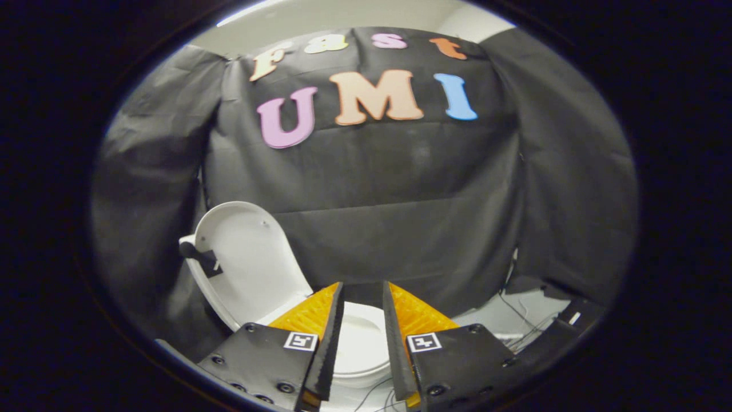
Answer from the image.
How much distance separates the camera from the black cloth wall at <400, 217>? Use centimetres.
Close to 73.2 cm.
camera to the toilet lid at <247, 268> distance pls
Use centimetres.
Somewhere near 43.2 cm.
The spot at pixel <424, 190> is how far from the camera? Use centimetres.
71.1 cm or so.
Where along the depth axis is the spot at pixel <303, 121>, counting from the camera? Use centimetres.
It's roughly 64.2 cm from the lens.
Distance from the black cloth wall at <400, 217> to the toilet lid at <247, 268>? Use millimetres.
Roughly 582 mm in a straight line.
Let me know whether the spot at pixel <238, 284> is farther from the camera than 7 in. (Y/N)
Y
